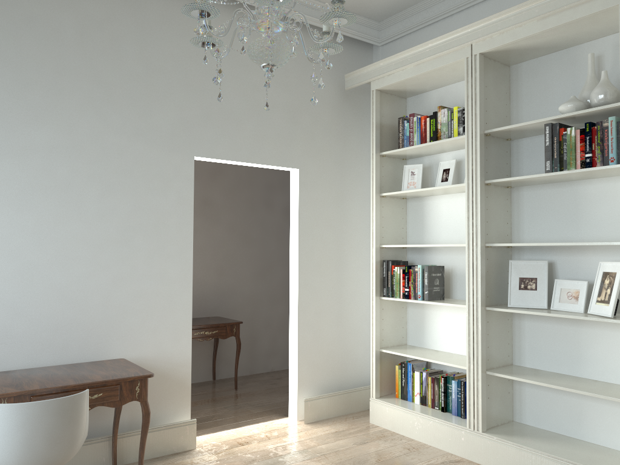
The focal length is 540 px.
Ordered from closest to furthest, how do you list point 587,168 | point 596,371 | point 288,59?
point 288,59 → point 587,168 → point 596,371

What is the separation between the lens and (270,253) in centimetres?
605

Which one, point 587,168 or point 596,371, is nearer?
point 587,168

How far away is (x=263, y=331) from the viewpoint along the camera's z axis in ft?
19.6

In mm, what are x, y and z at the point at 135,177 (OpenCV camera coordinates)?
(-1148, -364, 3530)

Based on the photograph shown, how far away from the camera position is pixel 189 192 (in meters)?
3.75

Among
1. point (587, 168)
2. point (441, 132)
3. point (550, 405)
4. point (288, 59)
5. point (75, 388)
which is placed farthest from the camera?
point (441, 132)

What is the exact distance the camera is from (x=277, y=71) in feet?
13.9

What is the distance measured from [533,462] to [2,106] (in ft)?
12.1

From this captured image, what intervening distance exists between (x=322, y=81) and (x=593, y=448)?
107 inches

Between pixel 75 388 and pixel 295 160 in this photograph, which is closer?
pixel 75 388

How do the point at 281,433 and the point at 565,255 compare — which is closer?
the point at 565,255

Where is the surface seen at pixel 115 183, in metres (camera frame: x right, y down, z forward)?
(-1.25, -0.32, 3.46)

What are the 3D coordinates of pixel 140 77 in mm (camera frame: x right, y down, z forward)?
(-1126, -1029, 3571)

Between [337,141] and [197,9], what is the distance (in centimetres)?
292

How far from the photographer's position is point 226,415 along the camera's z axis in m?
4.39

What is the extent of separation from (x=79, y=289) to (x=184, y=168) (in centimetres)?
106

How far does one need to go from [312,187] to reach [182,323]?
151cm

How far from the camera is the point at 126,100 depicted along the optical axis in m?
3.51

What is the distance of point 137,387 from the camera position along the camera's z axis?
288 centimetres

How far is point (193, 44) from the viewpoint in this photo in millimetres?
2003

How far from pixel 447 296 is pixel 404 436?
3.53ft

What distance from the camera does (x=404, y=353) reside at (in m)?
4.02
